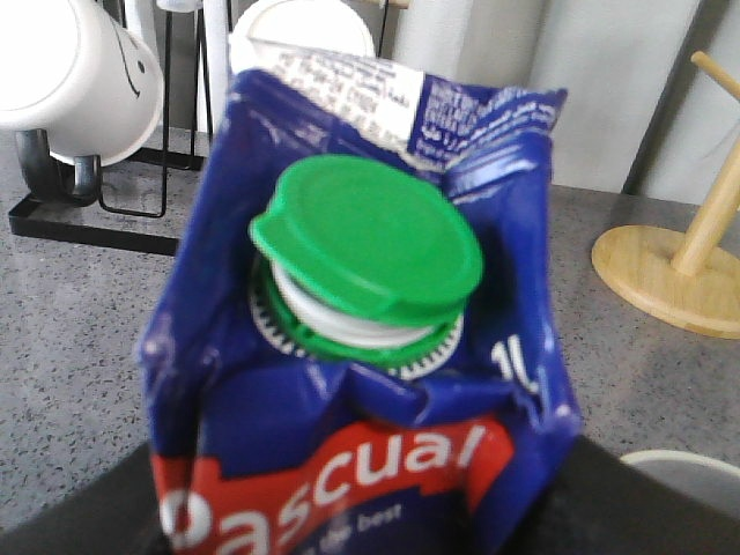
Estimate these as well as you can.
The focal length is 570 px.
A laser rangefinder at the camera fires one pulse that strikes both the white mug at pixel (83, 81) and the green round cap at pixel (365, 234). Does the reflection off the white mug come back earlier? no
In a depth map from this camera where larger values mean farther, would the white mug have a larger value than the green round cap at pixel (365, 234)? yes
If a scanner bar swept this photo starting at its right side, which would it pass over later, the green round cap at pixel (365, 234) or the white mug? the white mug
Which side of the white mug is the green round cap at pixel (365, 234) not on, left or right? left
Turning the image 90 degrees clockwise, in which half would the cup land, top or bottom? bottom
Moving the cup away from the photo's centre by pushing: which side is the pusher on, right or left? left
